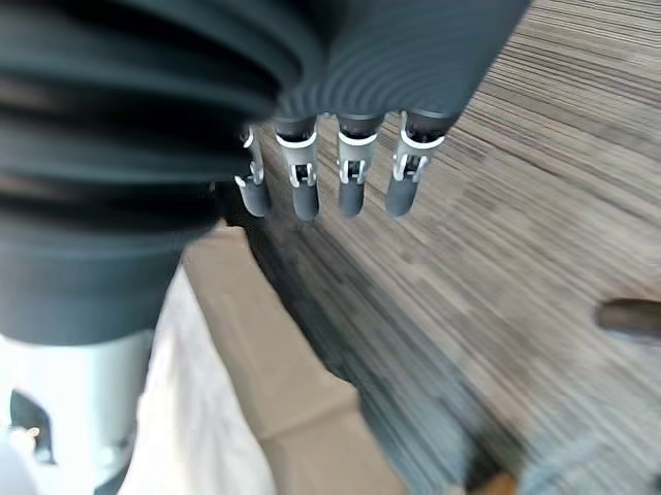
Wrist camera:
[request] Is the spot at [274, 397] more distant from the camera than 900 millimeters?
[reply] no
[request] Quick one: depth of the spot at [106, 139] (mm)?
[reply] From where the picture was taken, the spot at [106, 139] is about 50 millimeters away.
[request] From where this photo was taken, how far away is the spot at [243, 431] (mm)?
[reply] The depth of the spot at [243, 431] is 433 millimeters.
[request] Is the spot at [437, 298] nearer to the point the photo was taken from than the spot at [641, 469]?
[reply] no
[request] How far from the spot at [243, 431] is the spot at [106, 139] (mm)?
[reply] The vector from the spot at [106, 139] to the spot at [243, 431] has a length of 457 millimeters.
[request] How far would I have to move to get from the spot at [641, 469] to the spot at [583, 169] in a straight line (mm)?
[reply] The spot at [641, 469] and the spot at [583, 169] sit about 462 millimeters from each other.
